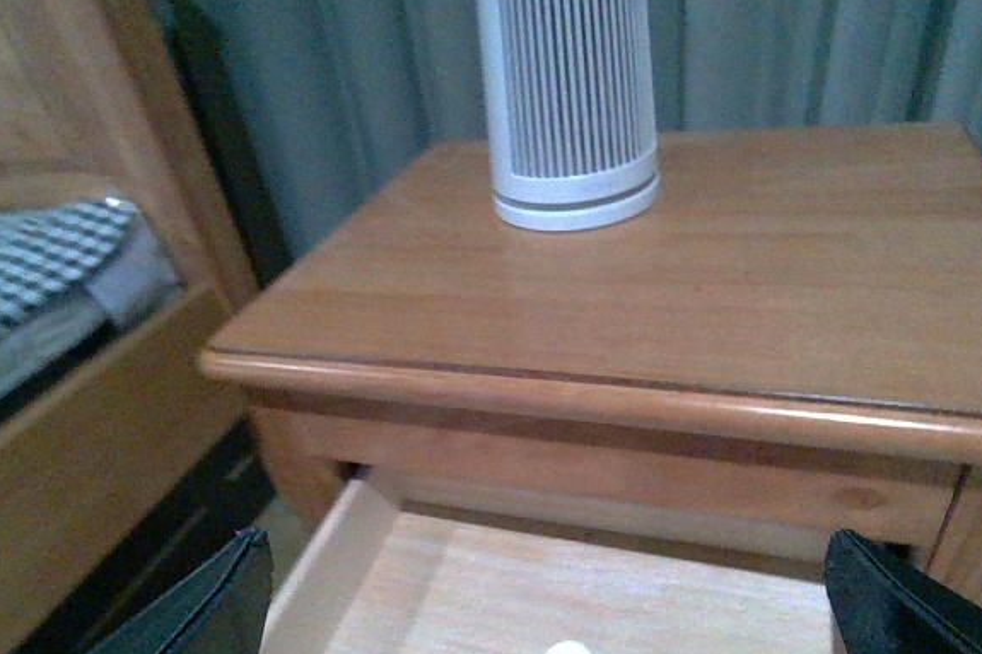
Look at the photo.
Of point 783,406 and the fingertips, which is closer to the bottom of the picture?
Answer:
the fingertips
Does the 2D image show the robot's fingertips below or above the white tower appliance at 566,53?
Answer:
below
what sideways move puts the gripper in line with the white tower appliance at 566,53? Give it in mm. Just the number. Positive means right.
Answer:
40
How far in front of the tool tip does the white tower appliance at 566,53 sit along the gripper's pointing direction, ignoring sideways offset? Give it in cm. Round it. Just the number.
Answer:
41
